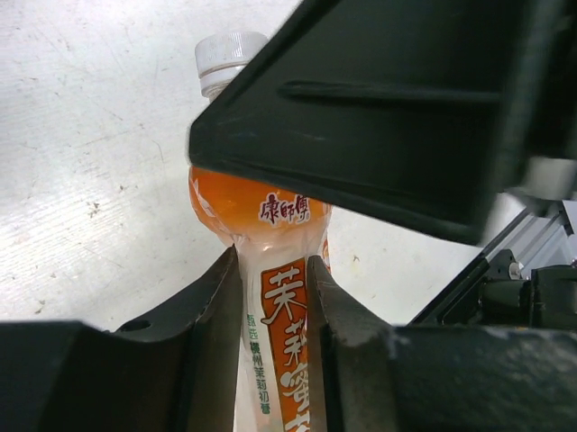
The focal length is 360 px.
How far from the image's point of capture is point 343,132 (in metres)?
0.081

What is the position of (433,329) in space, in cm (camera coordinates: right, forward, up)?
(1.4, 3.3, -1.0)

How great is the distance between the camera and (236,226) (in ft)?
0.401

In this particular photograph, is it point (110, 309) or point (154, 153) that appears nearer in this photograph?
point (110, 309)

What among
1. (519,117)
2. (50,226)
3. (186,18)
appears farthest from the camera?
(186,18)

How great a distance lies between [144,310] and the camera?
0.931 feet

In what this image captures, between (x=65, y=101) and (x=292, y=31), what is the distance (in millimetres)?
266

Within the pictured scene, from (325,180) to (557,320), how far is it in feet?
1.417

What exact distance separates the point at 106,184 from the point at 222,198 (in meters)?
0.202

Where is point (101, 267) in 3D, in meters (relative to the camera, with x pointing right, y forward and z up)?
(-0.144, 0.273, -0.037)

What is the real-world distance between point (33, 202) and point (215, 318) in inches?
9.45

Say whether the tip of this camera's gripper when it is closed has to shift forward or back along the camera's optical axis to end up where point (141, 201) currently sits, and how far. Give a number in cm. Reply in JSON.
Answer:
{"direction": "forward", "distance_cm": 14.4}

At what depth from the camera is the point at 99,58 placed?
0.292 metres

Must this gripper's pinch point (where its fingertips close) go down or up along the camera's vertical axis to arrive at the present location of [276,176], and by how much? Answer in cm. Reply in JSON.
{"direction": "up", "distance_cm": 2.8}

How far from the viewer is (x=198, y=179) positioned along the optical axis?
0.413 feet

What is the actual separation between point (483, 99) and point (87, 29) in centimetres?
33.3

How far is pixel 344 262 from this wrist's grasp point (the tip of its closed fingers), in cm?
25.2

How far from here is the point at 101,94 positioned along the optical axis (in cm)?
28.9

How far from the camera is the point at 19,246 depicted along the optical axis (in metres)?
0.249

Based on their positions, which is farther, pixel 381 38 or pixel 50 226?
pixel 50 226

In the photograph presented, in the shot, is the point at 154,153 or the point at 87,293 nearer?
the point at 87,293

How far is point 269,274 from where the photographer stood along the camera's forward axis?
12.5 cm

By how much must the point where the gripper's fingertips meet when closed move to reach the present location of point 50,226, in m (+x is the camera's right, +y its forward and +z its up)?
(-0.170, 0.110, 0.012)

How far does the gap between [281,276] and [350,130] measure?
0.209ft

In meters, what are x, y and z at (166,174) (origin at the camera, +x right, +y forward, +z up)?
(-0.104, 0.307, 0.040)

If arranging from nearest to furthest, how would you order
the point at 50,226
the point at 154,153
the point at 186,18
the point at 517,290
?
the point at 50,226 < the point at 154,153 < the point at 186,18 < the point at 517,290

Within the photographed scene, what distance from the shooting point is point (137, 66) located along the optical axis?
0.306 meters
